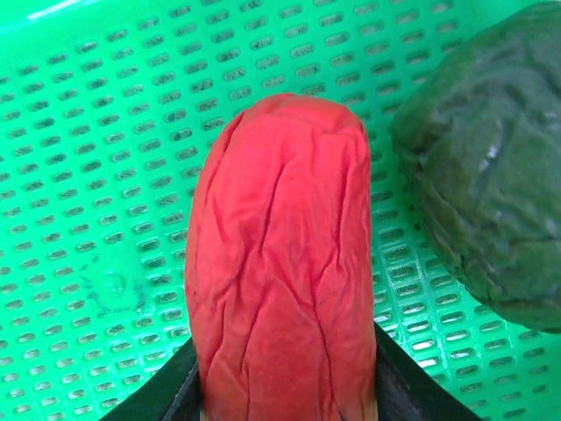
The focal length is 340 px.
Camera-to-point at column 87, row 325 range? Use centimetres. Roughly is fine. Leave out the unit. 13
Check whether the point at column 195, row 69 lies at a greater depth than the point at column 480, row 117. Yes
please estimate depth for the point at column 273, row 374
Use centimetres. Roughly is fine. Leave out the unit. 7
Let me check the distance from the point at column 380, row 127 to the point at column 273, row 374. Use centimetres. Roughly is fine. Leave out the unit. 8
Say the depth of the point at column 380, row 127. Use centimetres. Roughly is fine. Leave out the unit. 11
